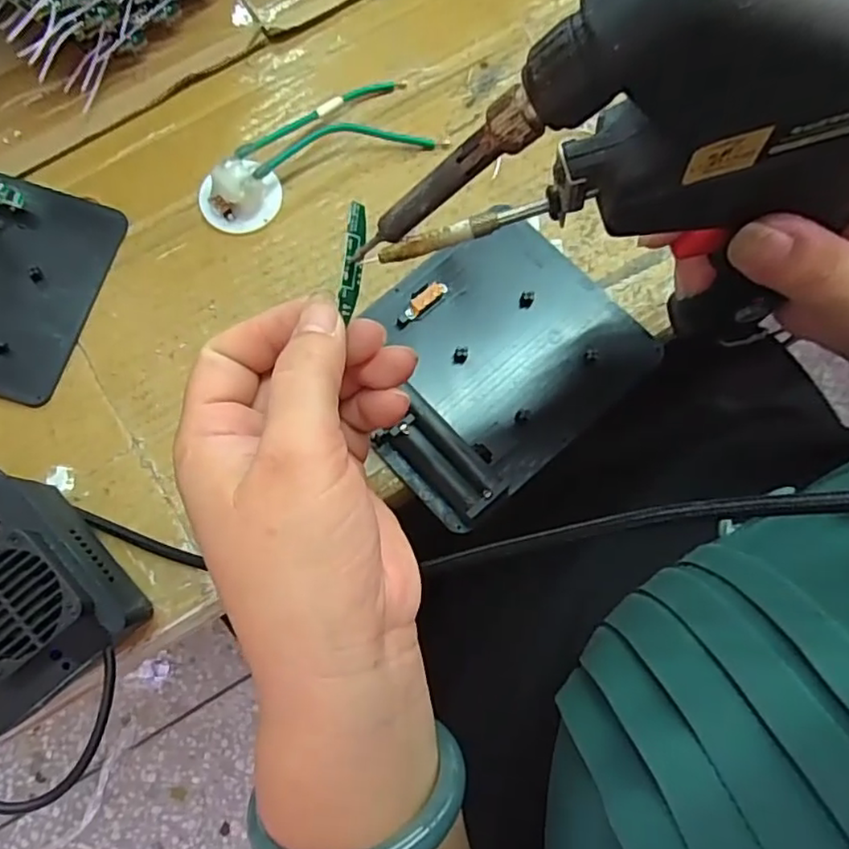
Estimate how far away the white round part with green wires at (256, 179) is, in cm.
32.2
